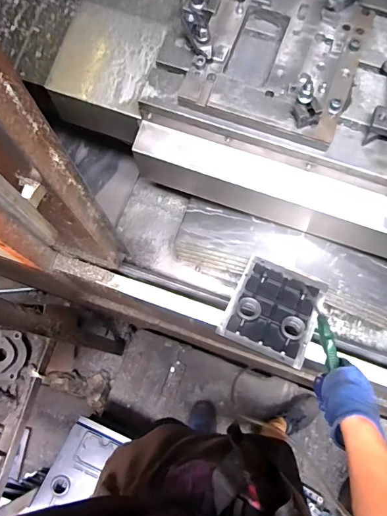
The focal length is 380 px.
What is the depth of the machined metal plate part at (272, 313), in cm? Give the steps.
Edges: (238, 282), (324, 320)
Physical size ~ 22.8 cm
Size in pixels = sqrt((324 - 238)**2 + (320 - 282)**2) = 94 px
Depth = focal length * physical size / size in pixels = 380 * 22.8 / 94 = 92.2 cm
